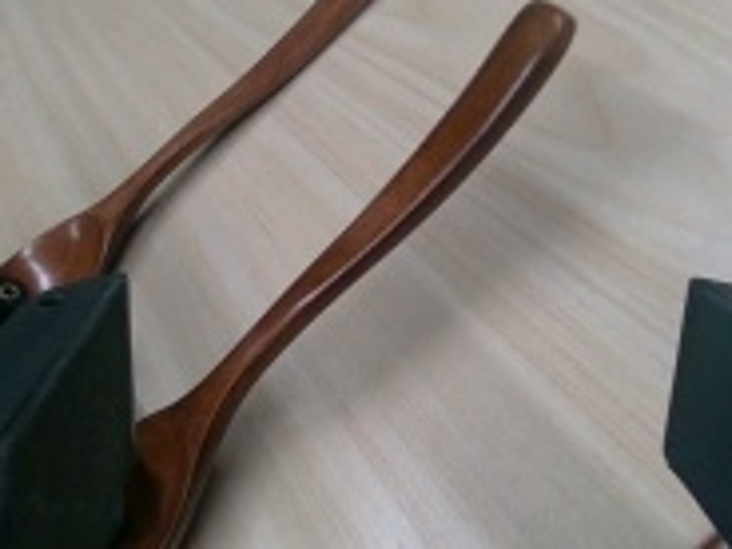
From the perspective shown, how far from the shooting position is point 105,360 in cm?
9.0

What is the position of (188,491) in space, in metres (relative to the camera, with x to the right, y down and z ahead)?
(-0.039, 0.048, 0.187)

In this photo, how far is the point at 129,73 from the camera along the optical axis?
31.4 cm

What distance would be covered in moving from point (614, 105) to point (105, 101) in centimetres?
18.8

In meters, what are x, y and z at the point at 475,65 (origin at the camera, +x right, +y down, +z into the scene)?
(0.029, -0.056, 0.233)

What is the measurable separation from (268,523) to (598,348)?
0.081 metres

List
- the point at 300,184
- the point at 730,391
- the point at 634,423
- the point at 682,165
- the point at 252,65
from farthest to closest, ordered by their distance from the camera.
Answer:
the point at 252,65 → the point at 300,184 → the point at 682,165 → the point at 634,423 → the point at 730,391

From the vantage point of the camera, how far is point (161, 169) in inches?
10.18

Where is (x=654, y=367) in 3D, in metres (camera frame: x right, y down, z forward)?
(0.055, 0.018, 0.170)

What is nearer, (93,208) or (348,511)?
(348,511)

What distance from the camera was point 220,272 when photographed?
237mm

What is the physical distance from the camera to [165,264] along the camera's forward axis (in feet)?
0.822

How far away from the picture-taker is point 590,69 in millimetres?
214

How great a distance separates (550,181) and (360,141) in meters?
0.059

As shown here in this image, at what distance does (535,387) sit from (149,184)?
0.452 ft

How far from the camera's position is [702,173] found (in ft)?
0.610

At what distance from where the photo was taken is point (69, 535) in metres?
0.079

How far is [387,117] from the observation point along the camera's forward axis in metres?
0.238

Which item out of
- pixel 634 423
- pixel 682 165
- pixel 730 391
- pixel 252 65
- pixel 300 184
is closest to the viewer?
pixel 730 391

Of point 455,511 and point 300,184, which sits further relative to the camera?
point 300,184

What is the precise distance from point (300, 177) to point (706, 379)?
0.529 ft

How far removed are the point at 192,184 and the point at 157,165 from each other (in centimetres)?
1.2

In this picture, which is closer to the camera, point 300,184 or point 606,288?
point 606,288
